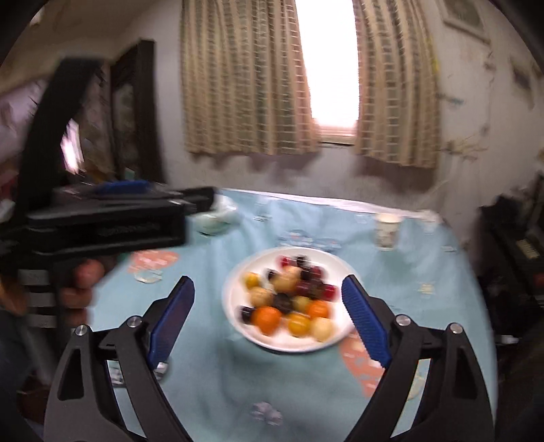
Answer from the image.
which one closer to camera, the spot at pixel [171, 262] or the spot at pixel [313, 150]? The spot at pixel [171, 262]
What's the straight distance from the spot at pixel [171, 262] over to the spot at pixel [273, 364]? Approx. 36.5 centimeters
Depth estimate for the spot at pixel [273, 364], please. Approx. 27.3 centimeters
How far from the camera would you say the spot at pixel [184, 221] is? Approx. 8.3 centimeters
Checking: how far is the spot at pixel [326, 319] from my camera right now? Approx. 29.7 centimeters
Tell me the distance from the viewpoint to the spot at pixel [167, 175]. Approx. 162.9 centimeters
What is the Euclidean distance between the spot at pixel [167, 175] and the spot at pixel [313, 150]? Approx. 125.2 centimeters
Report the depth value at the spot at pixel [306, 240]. Approx. 55.3 centimeters
